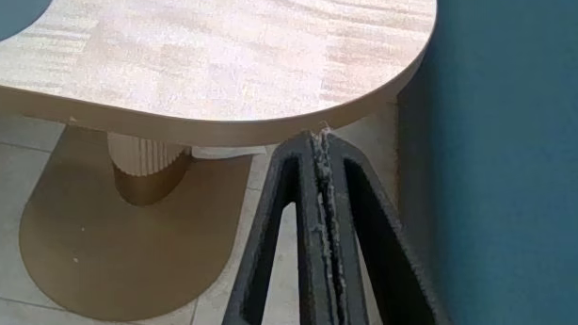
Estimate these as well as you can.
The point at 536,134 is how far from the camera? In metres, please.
0.760 m.

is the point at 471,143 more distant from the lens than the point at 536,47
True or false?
False.

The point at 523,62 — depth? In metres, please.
0.850 m.

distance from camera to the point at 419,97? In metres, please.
0.898 m.

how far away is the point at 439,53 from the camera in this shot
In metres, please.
0.854 m.

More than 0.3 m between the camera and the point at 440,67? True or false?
True.

